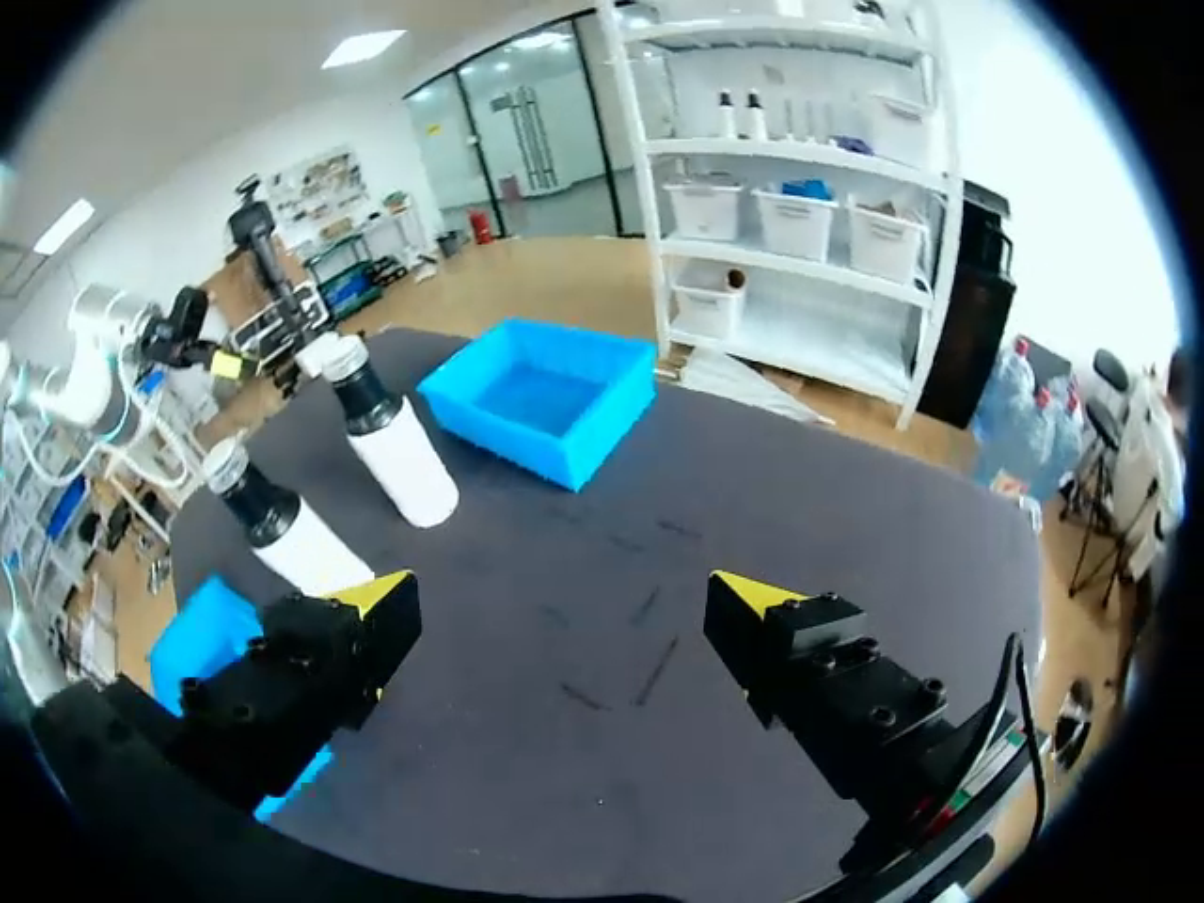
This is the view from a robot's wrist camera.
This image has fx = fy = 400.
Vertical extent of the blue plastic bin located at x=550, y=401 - 7.4 cm
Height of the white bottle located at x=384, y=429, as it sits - 19.1 cm
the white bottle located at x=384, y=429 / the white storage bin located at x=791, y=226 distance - 134.8 cm
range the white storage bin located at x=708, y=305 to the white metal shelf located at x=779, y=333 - 35.7 cm
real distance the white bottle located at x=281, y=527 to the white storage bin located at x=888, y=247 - 150.5 cm
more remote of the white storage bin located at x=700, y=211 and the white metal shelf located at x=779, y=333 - the white metal shelf
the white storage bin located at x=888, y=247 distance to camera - 85.8 cm
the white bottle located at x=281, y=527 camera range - 22.8 cm
